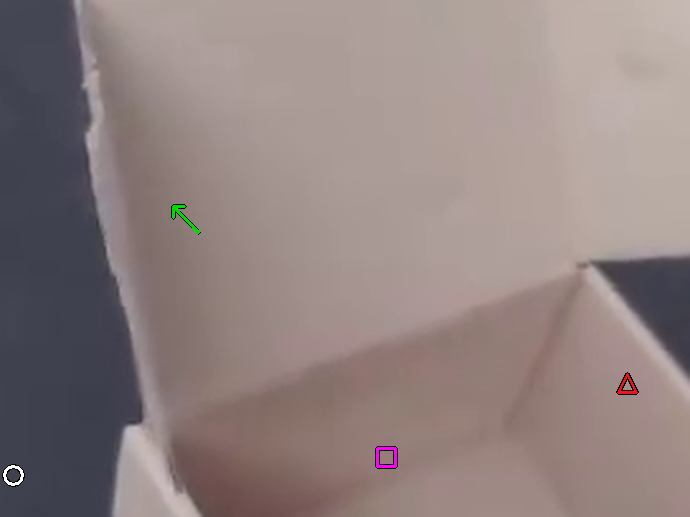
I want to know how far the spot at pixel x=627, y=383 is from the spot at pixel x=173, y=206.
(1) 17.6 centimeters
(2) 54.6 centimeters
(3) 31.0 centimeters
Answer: 1
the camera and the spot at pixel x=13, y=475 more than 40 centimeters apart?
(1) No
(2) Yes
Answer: 2
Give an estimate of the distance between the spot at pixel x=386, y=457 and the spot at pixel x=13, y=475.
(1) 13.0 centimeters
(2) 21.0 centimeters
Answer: 1
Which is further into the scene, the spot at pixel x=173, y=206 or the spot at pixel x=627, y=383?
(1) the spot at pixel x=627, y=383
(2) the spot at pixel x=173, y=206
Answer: 1
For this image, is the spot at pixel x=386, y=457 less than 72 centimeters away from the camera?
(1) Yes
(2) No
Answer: 1
